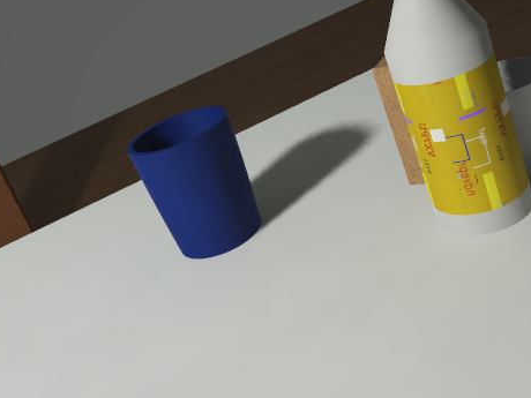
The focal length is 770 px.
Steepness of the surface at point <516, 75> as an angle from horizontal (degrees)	89
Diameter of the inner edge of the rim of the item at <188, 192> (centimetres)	7.1
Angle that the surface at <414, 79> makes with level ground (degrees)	90
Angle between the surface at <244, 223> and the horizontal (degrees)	85
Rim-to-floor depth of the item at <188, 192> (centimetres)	8.9
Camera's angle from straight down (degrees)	67
